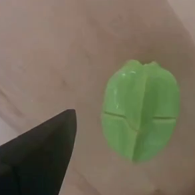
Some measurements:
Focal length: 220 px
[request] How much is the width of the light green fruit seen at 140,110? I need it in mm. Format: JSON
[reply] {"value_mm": 49}
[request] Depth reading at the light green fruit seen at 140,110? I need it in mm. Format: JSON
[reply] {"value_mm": 130}
